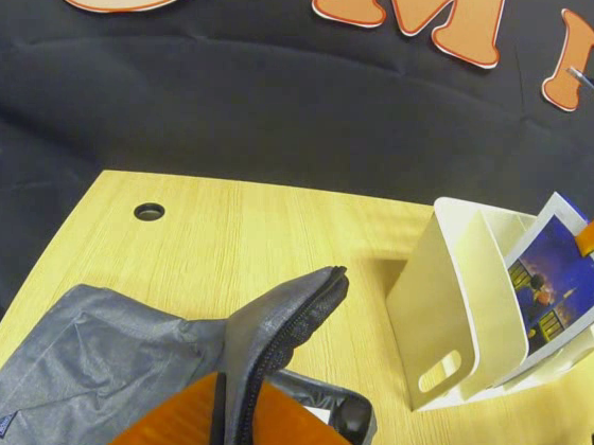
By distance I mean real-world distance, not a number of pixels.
Please give distance of the point at 95,242 from the point at 275,5. No need to be exact. 517 millimetres
how far away is the point at 351,384 from the camera in this shot
No need to be exact. 374 millimetres
Is the point at 249,138 nearer to the point the photo was taken from than the point at 413,439? Yes or no? no
